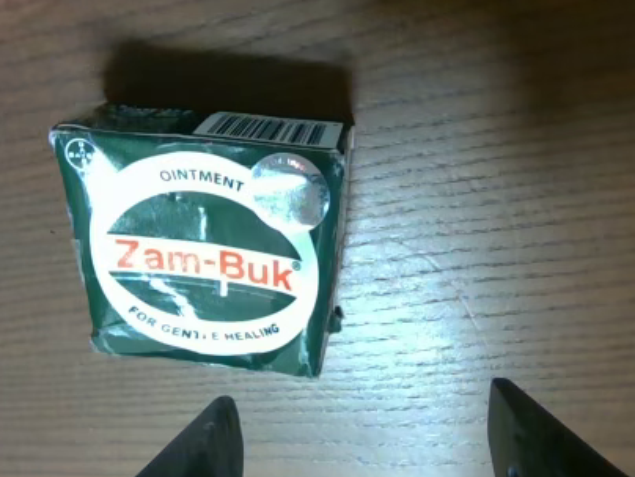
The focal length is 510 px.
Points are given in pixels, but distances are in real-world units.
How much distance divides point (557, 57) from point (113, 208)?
0.322 ft

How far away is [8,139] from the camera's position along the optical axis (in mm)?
140

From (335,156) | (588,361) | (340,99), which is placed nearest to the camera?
(335,156)

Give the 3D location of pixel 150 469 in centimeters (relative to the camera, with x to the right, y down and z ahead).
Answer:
(-2.2, 3.1, 7.0)

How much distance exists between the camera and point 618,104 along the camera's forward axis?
111 millimetres

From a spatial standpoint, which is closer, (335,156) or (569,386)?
(335,156)

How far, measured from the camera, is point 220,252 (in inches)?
3.95

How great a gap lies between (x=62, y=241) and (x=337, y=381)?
9.3 centimetres

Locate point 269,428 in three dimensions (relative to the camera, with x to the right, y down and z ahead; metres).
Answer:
(-0.016, 0.066, 0.178)

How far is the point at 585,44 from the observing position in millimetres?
107

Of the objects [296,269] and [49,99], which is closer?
[296,269]

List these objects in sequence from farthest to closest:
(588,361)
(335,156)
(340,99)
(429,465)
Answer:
(429,465) → (588,361) → (340,99) → (335,156)

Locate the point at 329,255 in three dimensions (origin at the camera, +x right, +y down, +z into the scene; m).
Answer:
(0.003, 0.003, 0.101)

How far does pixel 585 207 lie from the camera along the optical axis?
123mm

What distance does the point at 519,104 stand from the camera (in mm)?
115

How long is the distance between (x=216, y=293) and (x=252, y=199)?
22 mm

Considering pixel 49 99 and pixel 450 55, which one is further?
pixel 49 99

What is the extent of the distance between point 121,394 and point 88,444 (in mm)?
34

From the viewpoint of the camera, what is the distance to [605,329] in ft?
0.454

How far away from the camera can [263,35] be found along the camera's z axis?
0.117 metres

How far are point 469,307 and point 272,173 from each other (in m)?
0.077

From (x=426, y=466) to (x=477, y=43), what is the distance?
13.8 cm

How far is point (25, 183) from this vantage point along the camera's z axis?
5.74 inches
